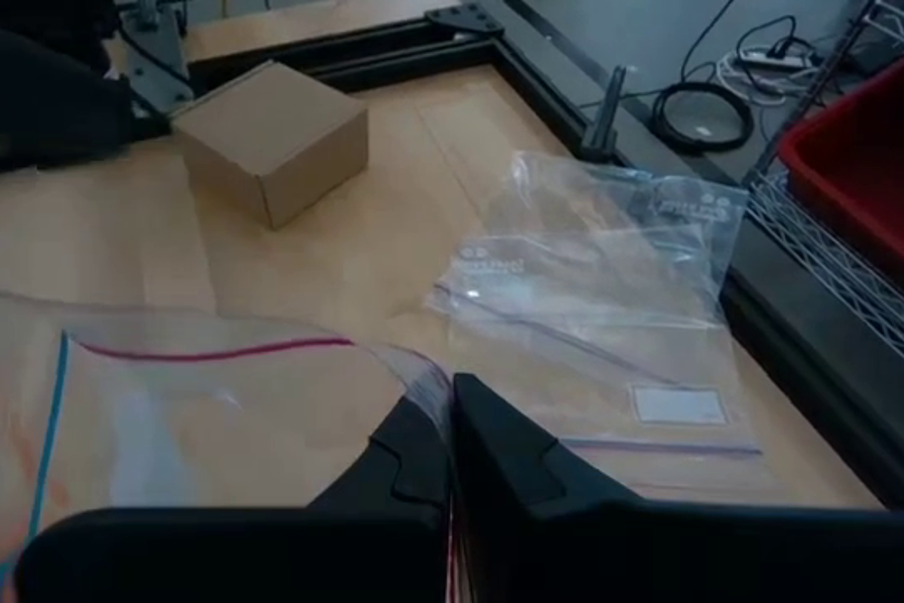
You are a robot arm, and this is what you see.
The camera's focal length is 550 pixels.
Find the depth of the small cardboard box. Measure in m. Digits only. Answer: 0.383
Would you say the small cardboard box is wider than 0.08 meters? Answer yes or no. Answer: yes
